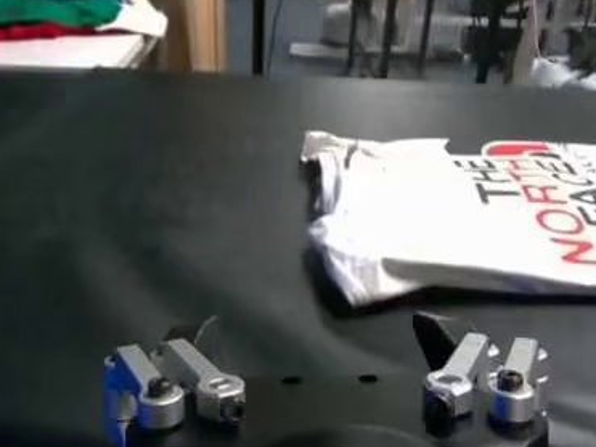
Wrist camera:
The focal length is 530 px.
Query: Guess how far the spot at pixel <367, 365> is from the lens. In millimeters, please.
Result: ~304 millimeters
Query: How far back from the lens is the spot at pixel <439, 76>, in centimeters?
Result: ~350.5 centimeters
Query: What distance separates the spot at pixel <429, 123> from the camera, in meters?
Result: ~0.622 meters
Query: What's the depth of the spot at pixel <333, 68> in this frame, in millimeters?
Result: ~3469 millimeters
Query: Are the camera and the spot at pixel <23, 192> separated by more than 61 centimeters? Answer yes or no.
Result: no
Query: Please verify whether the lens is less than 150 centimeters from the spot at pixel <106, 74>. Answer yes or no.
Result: yes
